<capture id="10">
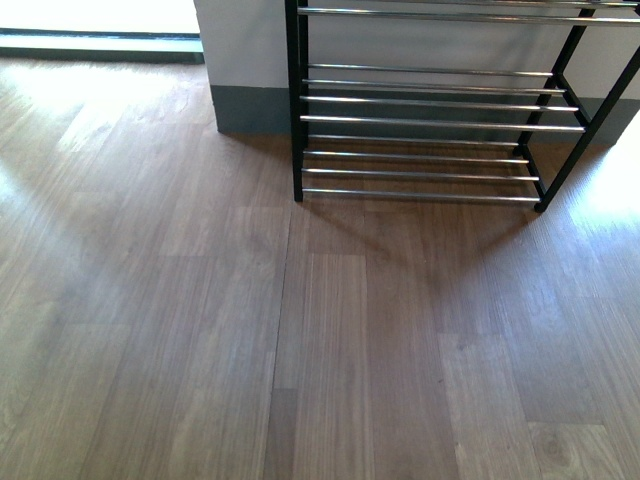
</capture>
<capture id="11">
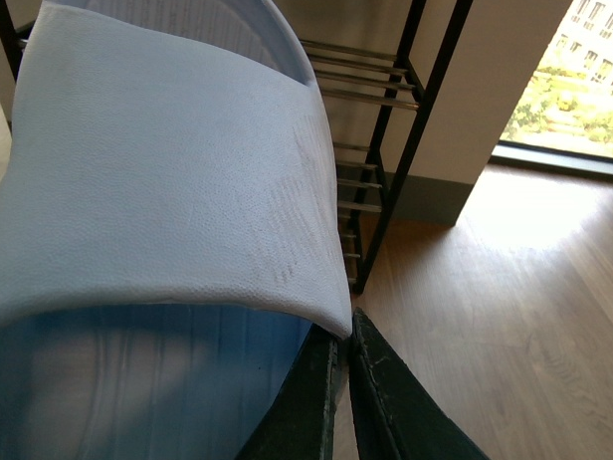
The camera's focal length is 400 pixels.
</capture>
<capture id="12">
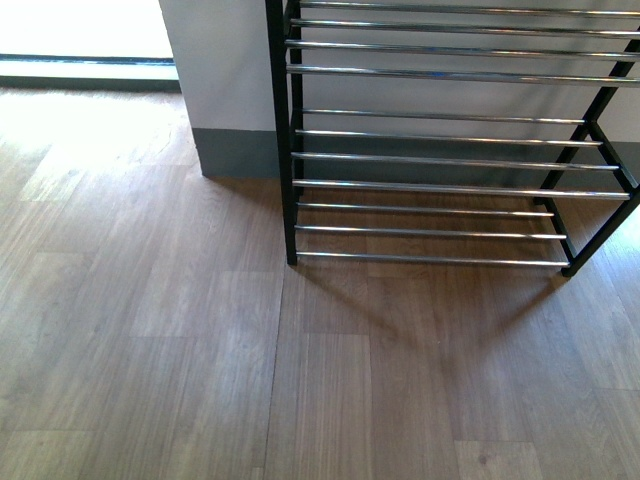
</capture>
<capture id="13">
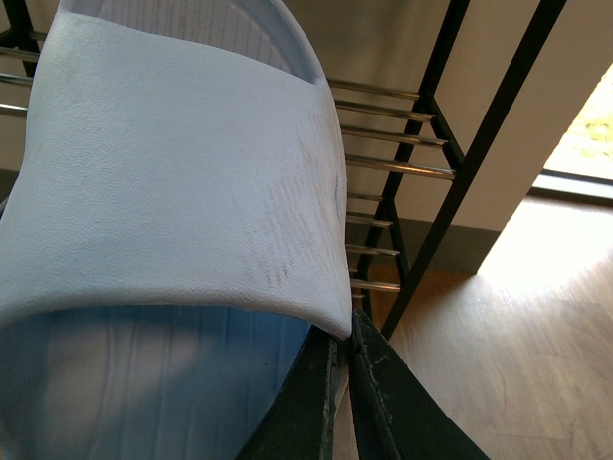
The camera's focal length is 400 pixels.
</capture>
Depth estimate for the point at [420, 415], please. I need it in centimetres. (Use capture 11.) Approx. 6.4 cm.
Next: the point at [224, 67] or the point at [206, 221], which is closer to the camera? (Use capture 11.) The point at [206, 221].
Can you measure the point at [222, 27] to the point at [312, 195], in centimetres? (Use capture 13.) Approx. 6.3 cm.
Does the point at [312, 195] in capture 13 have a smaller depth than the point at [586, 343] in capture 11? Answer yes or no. Yes.
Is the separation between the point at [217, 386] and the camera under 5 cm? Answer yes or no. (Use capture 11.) No.
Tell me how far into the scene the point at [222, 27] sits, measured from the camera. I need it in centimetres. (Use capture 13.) Approx. 11.7 cm.
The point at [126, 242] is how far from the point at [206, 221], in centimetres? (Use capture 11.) Approx. 1.3 cm.
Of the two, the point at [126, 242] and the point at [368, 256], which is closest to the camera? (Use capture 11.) The point at [126, 242].
